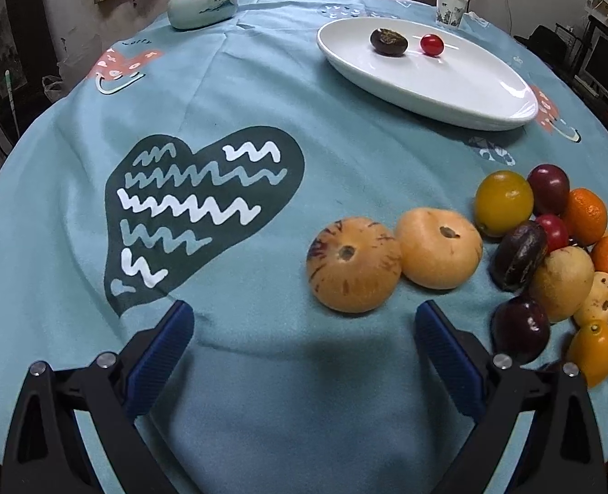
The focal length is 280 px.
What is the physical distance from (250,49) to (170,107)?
0.143m

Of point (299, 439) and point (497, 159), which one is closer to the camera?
point (299, 439)

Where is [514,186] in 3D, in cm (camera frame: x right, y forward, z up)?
(12.0, 12.3, 3.2)

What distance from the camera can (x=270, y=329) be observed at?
0.123 meters

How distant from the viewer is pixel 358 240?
110mm

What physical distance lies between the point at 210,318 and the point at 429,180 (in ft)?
0.503

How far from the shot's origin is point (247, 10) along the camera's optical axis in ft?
1.310

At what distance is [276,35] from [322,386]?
1.315ft

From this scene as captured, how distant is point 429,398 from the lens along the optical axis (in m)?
0.104

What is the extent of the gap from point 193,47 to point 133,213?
0.956 feet

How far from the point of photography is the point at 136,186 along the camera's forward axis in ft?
0.544

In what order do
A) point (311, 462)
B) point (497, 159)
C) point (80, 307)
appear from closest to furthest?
1. point (311, 462)
2. point (80, 307)
3. point (497, 159)

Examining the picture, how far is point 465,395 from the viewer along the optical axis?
2.67 inches

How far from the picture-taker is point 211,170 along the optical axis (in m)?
0.170

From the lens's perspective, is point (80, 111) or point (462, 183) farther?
point (80, 111)

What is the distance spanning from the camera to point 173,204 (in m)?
0.158

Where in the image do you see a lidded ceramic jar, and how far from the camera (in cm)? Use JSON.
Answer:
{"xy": [202, 3], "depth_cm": 31.2}

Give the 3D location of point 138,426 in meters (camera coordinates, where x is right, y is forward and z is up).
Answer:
(-0.076, 0.094, -0.086)
